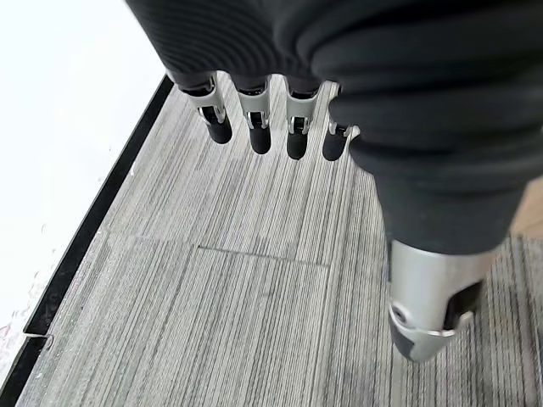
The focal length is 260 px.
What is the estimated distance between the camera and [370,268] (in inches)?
18.83

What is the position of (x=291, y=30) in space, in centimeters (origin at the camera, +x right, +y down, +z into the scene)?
(0.3, -4.0, 5.6)

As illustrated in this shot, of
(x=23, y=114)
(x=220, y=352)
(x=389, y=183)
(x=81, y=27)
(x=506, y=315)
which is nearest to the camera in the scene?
(x=389, y=183)

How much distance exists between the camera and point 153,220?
2.249ft

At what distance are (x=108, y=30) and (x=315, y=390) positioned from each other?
1.002 m

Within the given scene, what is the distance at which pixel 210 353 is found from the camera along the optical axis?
496 millimetres

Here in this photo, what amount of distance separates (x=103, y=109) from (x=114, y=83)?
0.090 m

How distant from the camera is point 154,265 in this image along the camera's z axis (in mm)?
621

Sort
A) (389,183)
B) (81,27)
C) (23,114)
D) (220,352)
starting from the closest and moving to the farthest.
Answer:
1. (389,183)
2. (220,352)
3. (23,114)
4. (81,27)

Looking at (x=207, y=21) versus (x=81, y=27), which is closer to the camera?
(x=207, y=21)

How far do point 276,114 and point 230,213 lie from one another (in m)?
0.312

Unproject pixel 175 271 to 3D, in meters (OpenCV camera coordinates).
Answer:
(-0.230, 0.122, 0.598)

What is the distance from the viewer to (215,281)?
1.832ft

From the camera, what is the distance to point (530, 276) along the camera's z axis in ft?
1.322

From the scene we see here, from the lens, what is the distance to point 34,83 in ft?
1.934

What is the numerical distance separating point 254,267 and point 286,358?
17.7 cm

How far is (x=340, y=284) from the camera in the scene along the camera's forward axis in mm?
482

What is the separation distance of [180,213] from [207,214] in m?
0.081

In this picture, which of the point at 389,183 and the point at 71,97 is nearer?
the point at 389,183

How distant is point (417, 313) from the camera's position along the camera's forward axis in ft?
0.231

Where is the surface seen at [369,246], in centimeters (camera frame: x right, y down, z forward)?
(17.1, 5.4, 49.6)

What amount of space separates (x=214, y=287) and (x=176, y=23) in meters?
0.535

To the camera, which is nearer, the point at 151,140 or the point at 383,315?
the point at 383,315
